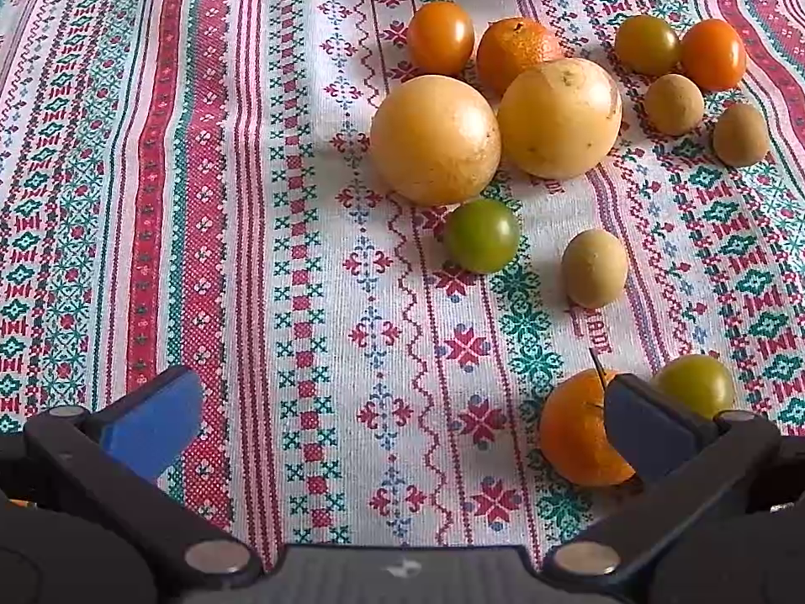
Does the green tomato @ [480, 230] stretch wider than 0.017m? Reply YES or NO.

YES.

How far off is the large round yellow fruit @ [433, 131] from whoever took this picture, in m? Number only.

0.228

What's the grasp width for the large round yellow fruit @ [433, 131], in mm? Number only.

49

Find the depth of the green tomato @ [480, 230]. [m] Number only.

0.229

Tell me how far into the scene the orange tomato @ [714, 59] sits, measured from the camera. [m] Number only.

0.260

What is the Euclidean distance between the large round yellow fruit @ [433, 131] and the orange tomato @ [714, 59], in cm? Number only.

14.5

